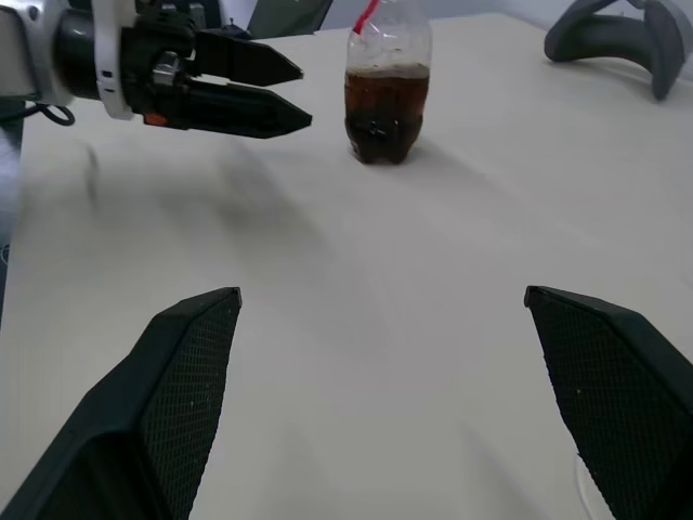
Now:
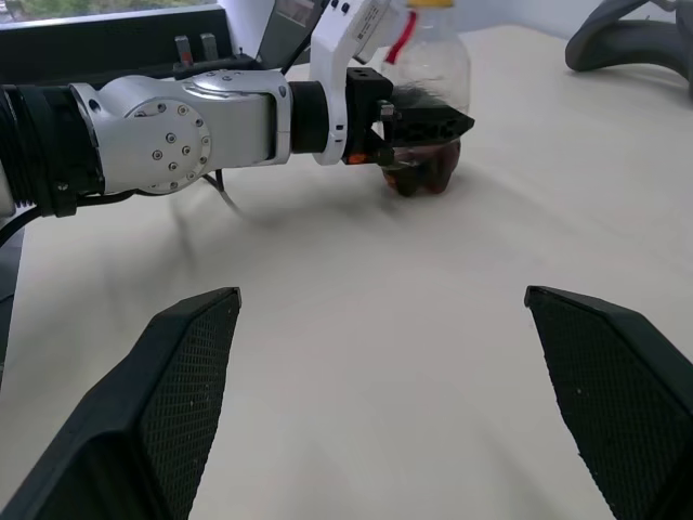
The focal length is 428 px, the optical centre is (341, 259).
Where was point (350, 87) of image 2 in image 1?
moved
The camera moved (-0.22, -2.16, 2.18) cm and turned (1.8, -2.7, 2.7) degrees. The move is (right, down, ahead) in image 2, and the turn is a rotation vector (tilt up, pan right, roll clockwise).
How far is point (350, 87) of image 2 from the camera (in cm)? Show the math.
Same point in image 1: it moved, so can't triangulate
Estimated depth ≈ 28.8 cm
